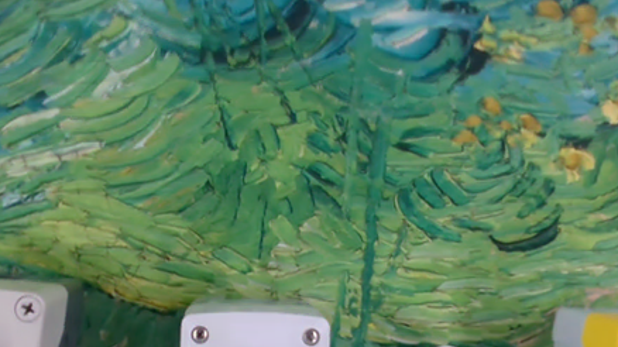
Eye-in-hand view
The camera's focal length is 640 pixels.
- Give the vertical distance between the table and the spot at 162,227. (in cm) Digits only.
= 0.0
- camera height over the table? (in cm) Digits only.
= 36.6
